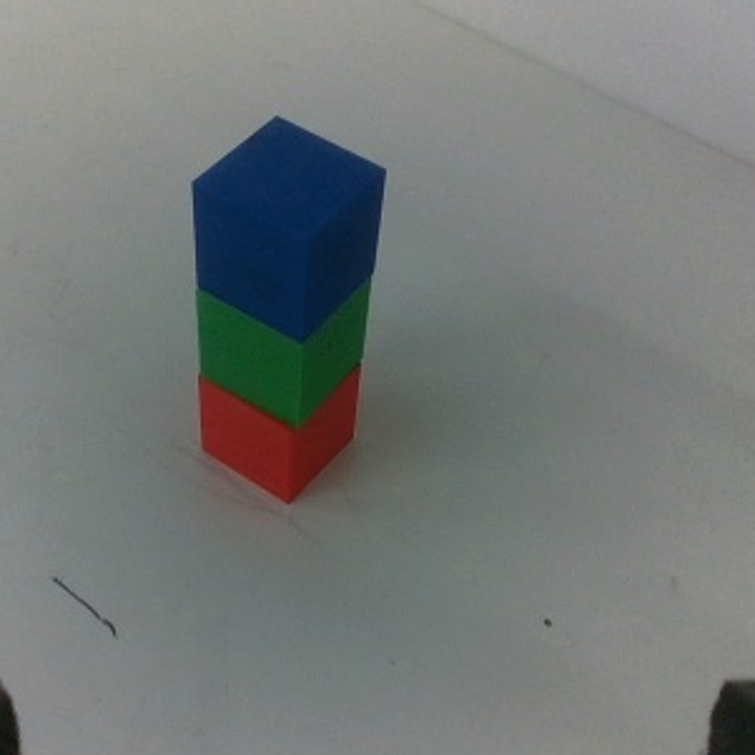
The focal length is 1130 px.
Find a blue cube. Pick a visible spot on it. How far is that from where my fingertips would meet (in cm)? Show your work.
Where the fingertips would meet: pixel (369, 751), depth ≈ 11.9 cm
Blue cube: pixel (292, 191), depth ≈ 38.3 cm
Ahead = object depth - fingertip depth = 38.3 - 11.9 = 26.4 cm
Right of the fingertips ≈ -1.1 cm
Down from the fingertips ≈ -11.8 cm
Total distance = √(ahead² + right² + down²) = √(26.4² + (-1.1)² + (-11.8)²) = 28.9 cm
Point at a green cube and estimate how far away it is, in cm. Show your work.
Location: (282, 372)
Edge pixels: (202, 361), (363, 352)
Span in pixels = √((363 - 202)² + (361 - 352)²) = 161 px
True span ≈ 6.6 cm
Distance from the camera = focal length × true span / span in pixels = 1130 × 6.6 / 161 = 46.3 cm
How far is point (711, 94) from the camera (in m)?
0.675
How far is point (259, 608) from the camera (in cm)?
46.4
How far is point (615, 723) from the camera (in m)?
0.442
